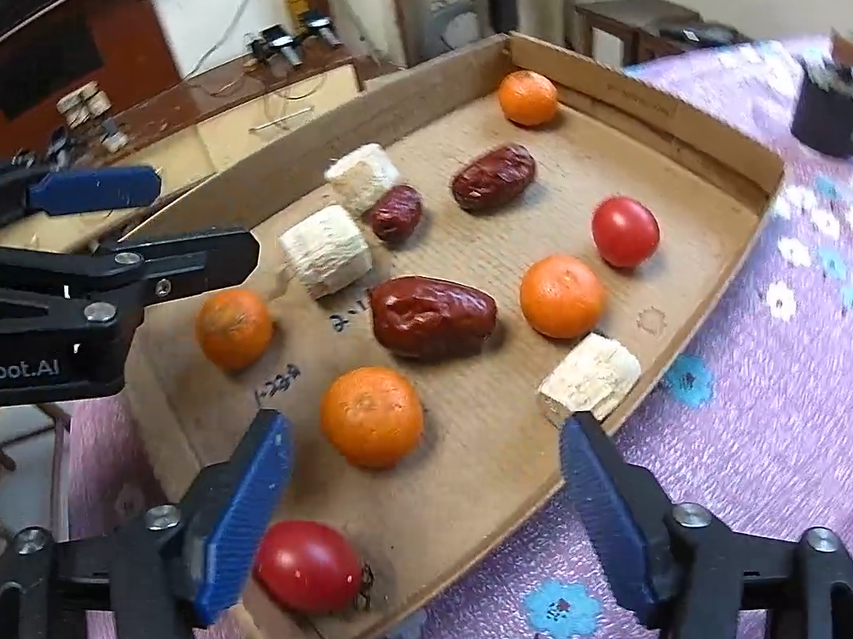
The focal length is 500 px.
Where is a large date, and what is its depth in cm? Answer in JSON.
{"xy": [432, 317], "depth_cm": 17.5}
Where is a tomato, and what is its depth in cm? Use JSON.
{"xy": [308, 566], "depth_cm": 12.3}
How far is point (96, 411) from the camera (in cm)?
19.8
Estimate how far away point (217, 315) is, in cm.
18.3
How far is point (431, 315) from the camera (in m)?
0.17
